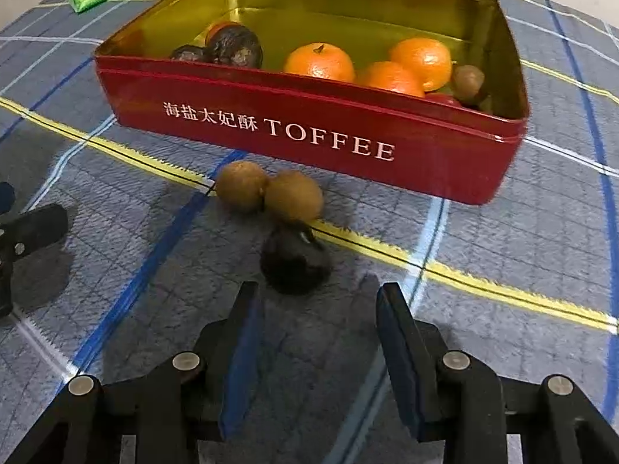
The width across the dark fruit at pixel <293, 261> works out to 24 mm.
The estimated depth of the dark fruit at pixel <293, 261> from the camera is 126 mm.
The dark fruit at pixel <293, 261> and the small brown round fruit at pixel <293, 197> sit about 27 mm from each other.
